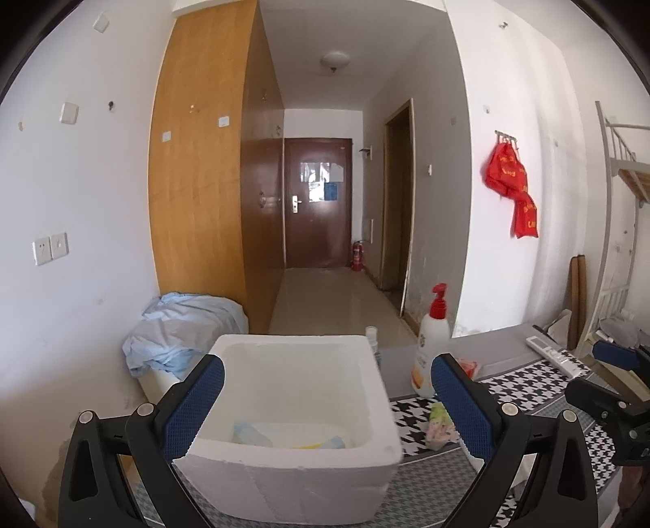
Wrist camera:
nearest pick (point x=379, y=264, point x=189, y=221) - Point x=189, y=221.
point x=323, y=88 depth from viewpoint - 2.44 m.
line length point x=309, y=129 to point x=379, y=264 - 2.28 m.
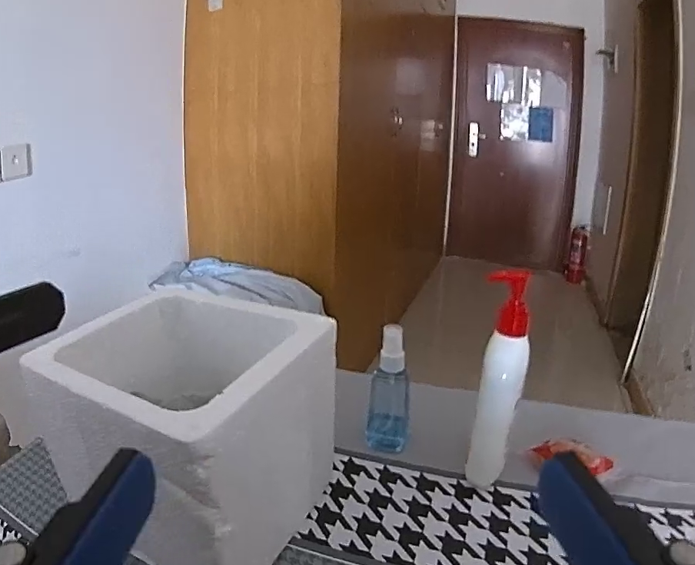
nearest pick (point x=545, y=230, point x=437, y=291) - Point x=437, y=291.
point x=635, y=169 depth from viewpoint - 2.26 m.
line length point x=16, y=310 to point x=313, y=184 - 1.37 m.
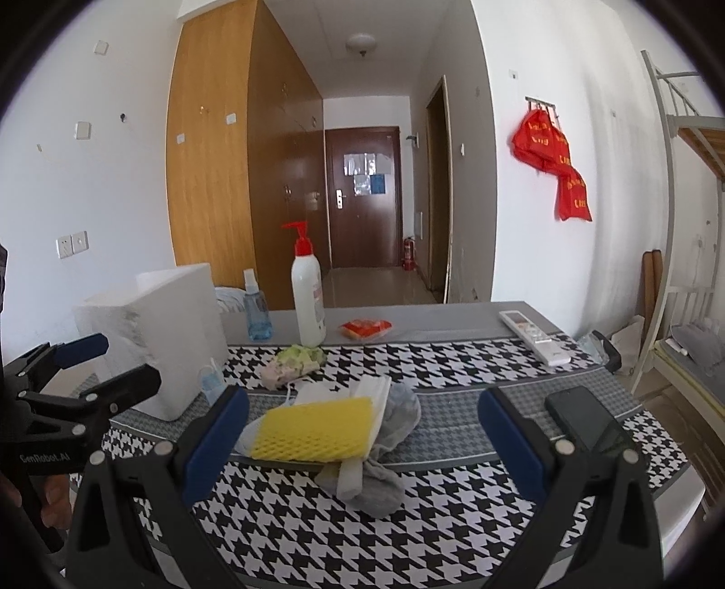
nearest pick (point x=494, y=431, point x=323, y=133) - Point x=494, y=431.
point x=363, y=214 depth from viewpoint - 3.70 m.
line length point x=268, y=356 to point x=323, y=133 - 3.74 m.
